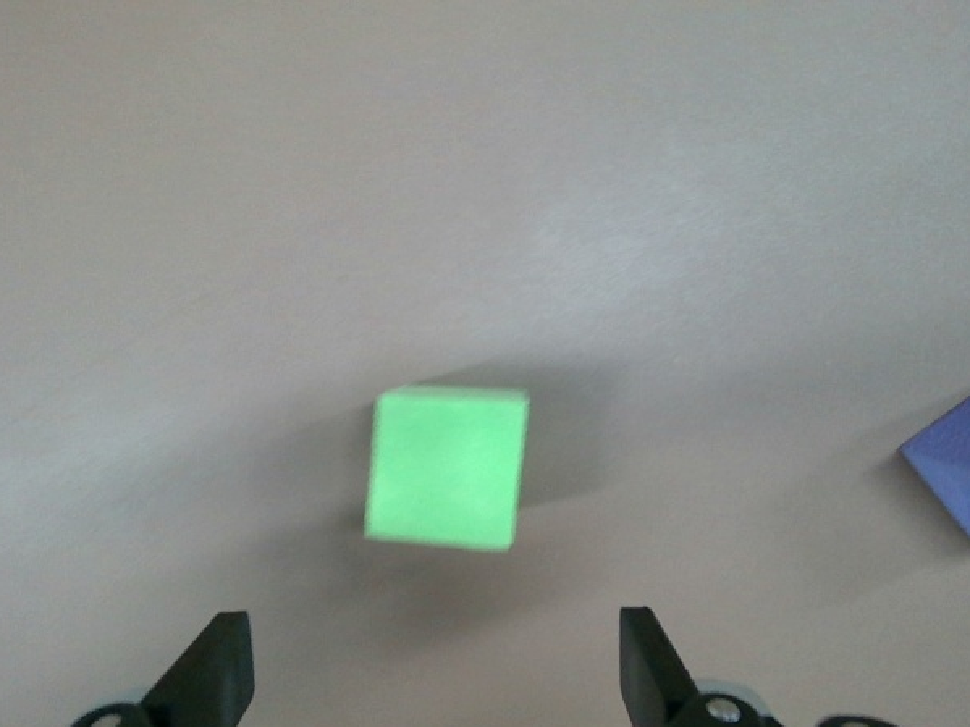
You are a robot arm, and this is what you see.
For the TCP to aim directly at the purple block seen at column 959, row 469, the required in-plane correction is 21.3 cm right and 1.5 cm up.
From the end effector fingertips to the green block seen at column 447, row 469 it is 9.0 cm.
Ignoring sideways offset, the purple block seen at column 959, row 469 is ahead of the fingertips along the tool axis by 9.6 cm.
